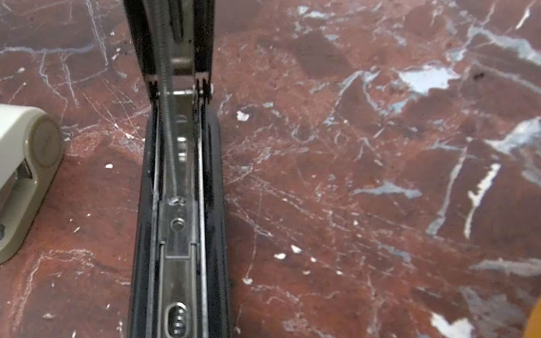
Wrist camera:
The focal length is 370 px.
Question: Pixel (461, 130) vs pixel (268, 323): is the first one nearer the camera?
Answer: no

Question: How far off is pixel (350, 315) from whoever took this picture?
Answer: about 127 millimetres

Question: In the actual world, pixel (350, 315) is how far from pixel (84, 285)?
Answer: about 96 millimetres

